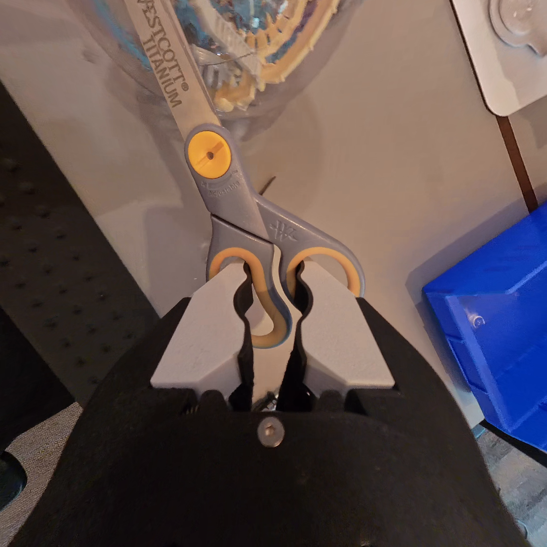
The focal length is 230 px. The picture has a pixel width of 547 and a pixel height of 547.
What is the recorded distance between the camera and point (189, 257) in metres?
0.246

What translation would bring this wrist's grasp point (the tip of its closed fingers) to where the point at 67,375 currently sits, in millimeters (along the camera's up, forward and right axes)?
(-109, 60, -191)

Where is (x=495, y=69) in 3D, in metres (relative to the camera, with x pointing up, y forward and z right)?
(0.269, 0.302, 0.291)

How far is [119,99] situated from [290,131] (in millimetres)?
173

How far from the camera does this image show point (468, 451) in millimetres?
50

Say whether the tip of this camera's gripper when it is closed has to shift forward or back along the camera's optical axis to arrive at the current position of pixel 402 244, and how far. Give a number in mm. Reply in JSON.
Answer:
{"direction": "forward", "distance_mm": 143}

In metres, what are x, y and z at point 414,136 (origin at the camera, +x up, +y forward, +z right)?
(0.173, 0.289, 0.178)

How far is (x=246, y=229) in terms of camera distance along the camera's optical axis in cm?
10.6

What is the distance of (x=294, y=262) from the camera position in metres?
0.115

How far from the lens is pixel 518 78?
12.19 inches

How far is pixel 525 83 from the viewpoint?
0.312 m

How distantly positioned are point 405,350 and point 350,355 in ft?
0.060

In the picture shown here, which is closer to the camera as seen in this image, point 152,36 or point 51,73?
point 152,36

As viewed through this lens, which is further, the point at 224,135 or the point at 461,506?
the point at 224,135

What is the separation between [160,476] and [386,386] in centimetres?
5.6

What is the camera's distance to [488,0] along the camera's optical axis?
293 millimetres

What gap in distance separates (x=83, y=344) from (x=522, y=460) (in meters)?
2.345

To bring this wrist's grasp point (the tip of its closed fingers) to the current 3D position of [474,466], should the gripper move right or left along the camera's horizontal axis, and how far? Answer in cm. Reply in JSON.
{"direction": "right", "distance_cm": 4.1}

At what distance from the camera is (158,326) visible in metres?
0.080

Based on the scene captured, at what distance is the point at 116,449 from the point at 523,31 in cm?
56.0

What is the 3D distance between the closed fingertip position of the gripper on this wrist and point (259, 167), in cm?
14.6

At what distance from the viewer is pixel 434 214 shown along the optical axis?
0.302 meters

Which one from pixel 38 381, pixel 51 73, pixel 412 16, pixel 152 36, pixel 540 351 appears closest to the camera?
pixel 152 36

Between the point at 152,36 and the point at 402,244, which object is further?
the point at 402,244

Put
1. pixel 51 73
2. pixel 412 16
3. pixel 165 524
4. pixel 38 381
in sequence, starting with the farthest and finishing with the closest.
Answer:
1. pixel 412 16
2. pixel 38 381
3. pixel 51 73
4. pixel 165 524

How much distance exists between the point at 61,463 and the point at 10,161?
268mm

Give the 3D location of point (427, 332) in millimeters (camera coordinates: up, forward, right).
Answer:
(-79, 311, 208)
